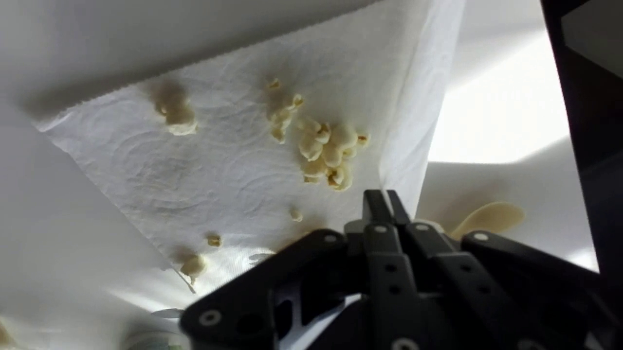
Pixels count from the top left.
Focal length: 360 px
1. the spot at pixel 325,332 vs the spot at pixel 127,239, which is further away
The spot at pixel 127,239.
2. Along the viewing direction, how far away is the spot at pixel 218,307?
Approx. 8.8 centimeters.
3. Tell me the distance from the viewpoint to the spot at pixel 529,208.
Approx. 27.2 centimeters.
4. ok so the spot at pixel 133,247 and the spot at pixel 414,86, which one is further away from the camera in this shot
The spot at pixel 133,247.
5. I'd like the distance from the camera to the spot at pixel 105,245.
Approx. 24.8 centimeters.
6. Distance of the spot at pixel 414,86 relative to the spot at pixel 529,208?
Approx. 15.5 centimeters.
